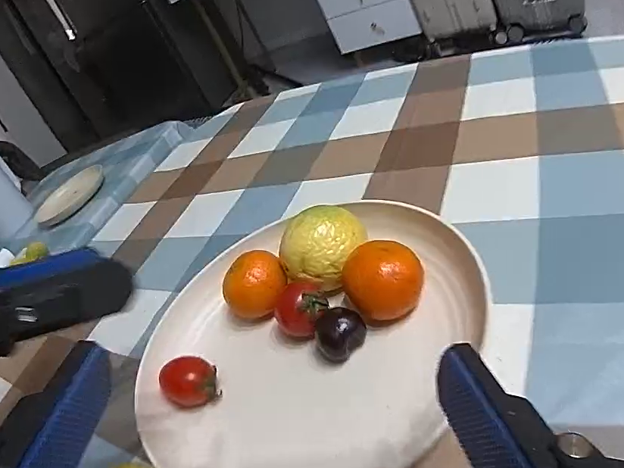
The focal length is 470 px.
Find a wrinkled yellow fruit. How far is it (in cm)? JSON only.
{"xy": [322, 235], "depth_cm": 26.3}
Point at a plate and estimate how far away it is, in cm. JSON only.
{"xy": [301, 434], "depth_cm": 21.6}
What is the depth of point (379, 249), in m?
0.239
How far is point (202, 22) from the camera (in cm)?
236.2
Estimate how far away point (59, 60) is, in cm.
263.3
